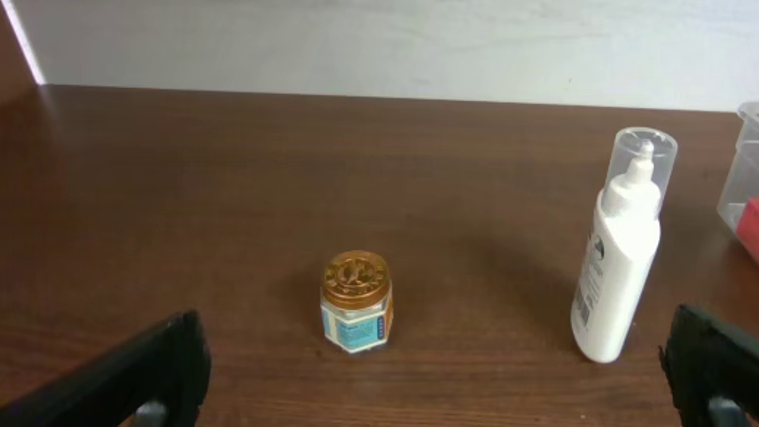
direction to move the small gold-lidded jar to reach the white bottle, left or right: right
Sliding the white bottle over to the small gold-lidded jar would move it in the image in this vertical direction: down.
